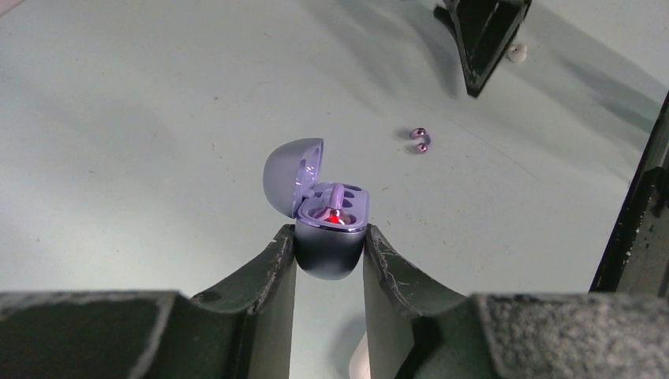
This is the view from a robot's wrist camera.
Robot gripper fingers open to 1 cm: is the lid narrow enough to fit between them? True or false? false
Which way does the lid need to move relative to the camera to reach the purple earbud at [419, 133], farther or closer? farther
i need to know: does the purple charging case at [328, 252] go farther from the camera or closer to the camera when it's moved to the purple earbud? farther
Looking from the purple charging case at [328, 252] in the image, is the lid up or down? up
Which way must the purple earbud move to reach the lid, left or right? left
